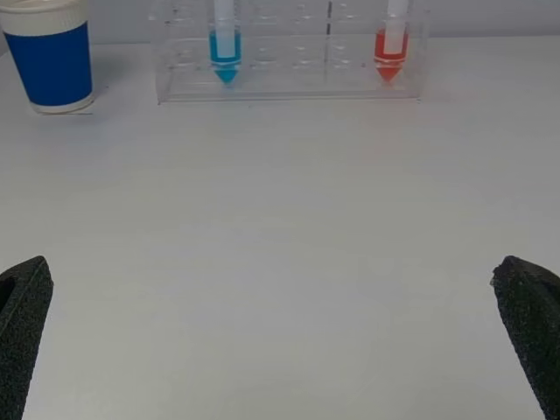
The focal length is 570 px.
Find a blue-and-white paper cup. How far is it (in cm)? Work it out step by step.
Position in the image: (42, 10)
Endpoints: (12, 52), (88, 46)
Size in the image = sqrt((88 - 12)**2 + (52 - 46)**2) = 76 px
Real size ~ 6.4 cm
Depth = focal length * real size / size in the image = 570 * 6.4 / 76 = 48.0 cm
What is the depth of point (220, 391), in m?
0.264
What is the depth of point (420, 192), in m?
0.389
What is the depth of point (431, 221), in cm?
36.3
